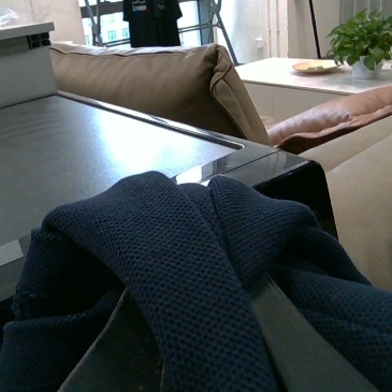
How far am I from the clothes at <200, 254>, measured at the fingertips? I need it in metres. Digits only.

0.031

